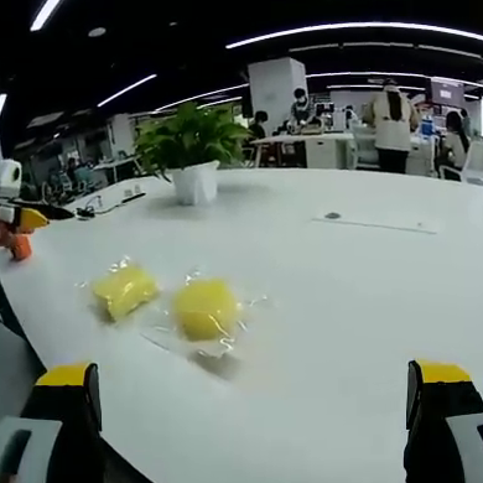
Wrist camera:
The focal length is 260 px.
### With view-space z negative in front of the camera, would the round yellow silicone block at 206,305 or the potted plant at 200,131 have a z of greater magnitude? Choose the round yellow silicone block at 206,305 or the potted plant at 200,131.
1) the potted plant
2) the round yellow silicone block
1

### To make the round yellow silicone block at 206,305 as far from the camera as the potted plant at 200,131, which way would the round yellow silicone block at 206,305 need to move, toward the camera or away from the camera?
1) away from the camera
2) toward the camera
1

